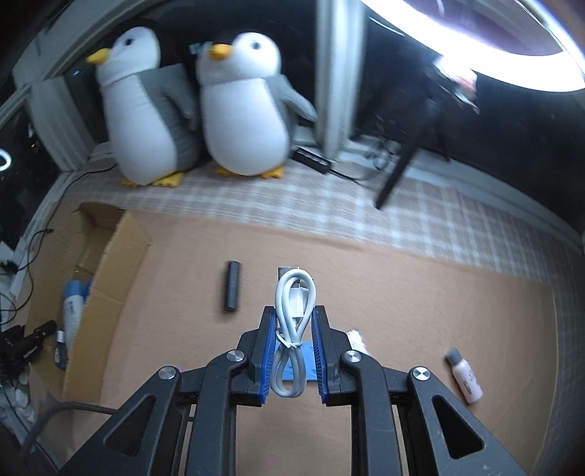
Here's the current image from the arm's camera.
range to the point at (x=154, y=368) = 7 in
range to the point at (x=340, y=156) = 13 in
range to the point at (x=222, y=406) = 2 in
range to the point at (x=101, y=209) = 9 in
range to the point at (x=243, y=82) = 8 in
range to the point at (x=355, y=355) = 3 in
